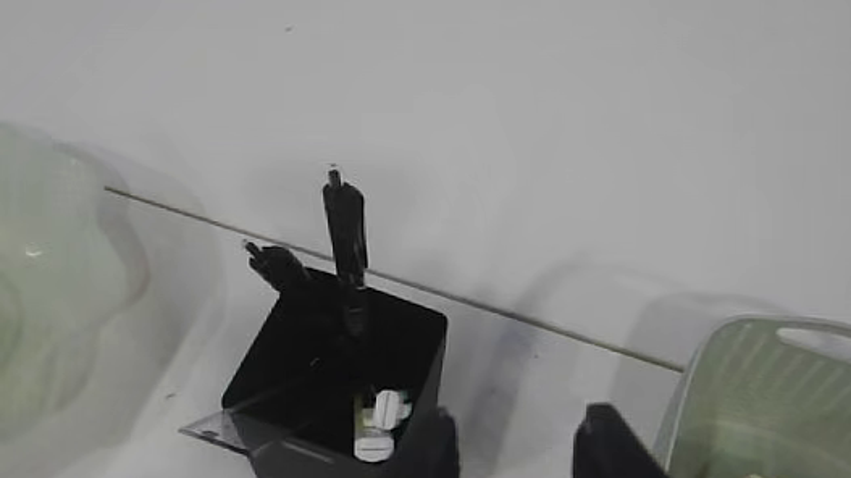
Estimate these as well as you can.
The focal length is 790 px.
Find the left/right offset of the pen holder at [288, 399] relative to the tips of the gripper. I'd say 9.6cm to the left.
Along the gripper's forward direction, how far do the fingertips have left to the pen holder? That'd be 19.9cm.
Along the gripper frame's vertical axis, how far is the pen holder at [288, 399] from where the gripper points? Shift 12.8cm down.
